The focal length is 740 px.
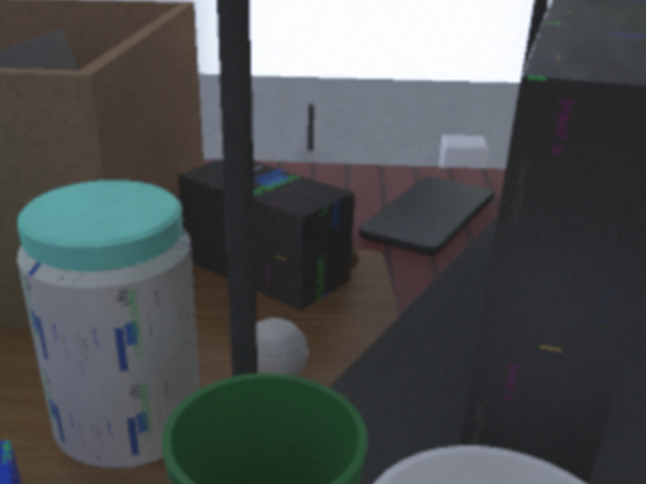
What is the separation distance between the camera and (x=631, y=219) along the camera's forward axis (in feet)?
0.88

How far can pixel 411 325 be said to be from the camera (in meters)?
0.48

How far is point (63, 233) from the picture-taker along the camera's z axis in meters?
0.32

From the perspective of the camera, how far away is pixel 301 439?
28.7 centimetres

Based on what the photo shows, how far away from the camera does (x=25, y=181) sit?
0.44 metres

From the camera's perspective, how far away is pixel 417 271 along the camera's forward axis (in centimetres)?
58.1
